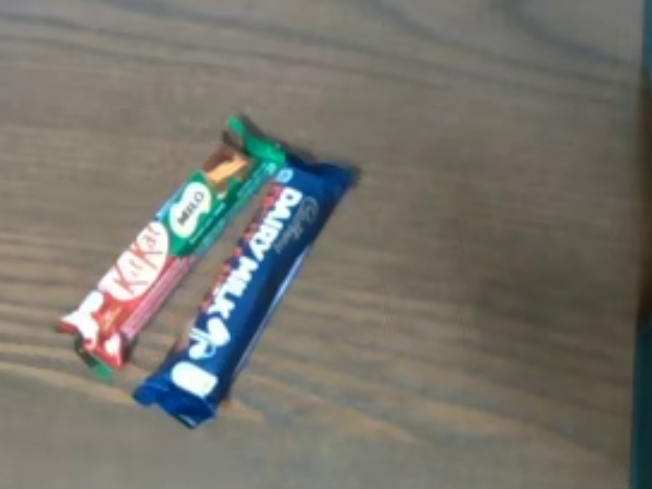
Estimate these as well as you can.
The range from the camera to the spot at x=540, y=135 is 40.8 centimeters.
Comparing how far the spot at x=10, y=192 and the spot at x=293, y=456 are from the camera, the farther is the spot at x=10, y=192.
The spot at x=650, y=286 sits 36.9 centimeters from the camera.
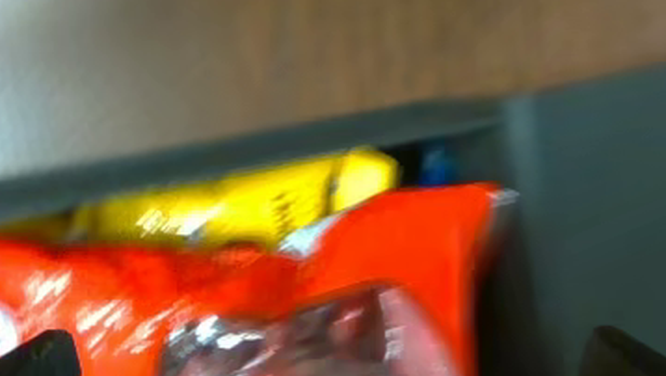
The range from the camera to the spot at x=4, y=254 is 15.3 centimeters.
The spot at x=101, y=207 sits 16.5 centimeters from the camera.
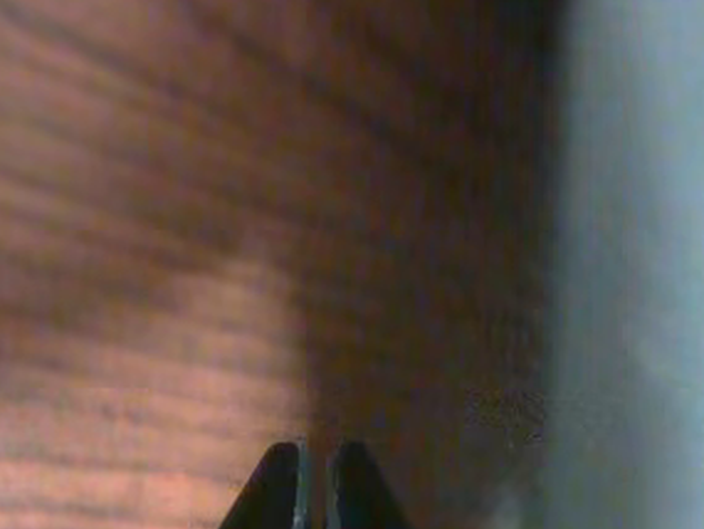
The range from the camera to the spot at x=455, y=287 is 15.6 centimeters.
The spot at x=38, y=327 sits 10.7 centimeters from the camera.
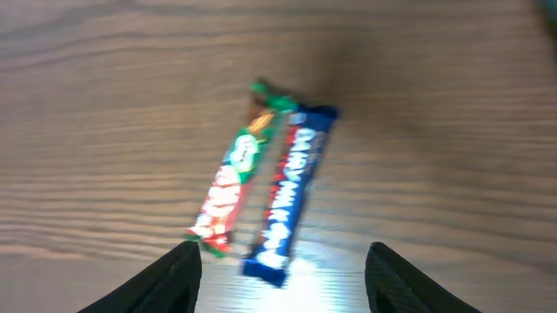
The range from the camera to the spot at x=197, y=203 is 25.2 centimeters.
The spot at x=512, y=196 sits 20.7 centimeters from the camera.
